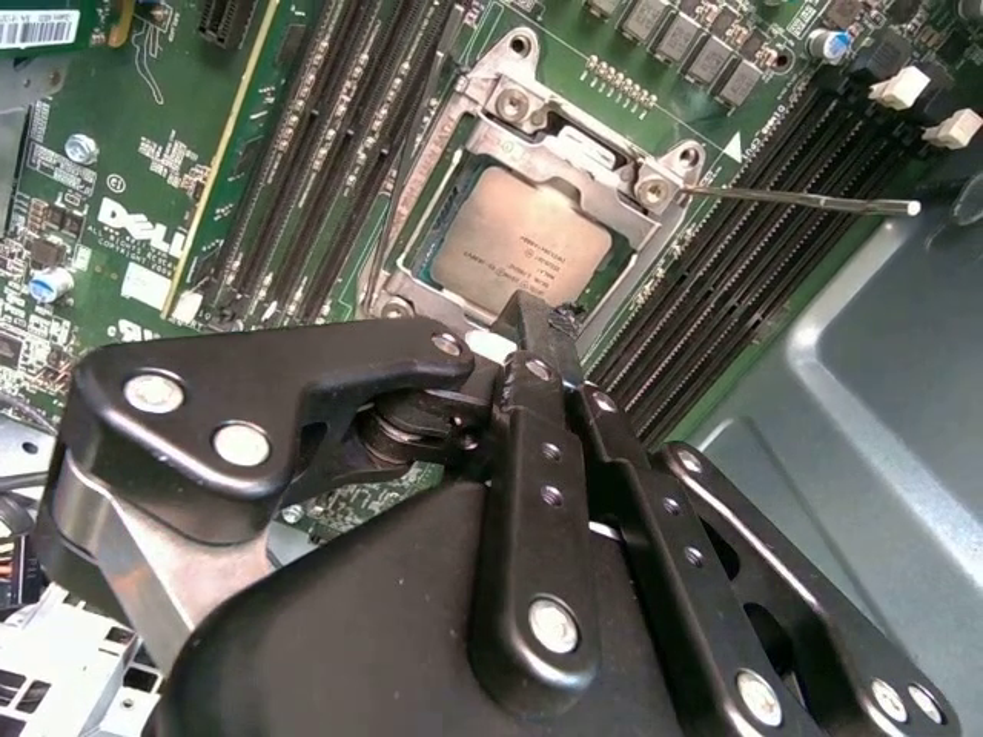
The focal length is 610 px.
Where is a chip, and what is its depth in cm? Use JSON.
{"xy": [516, 234], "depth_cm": 17.4}
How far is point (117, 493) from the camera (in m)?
0.067
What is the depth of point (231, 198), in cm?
16.1
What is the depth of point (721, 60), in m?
0.153
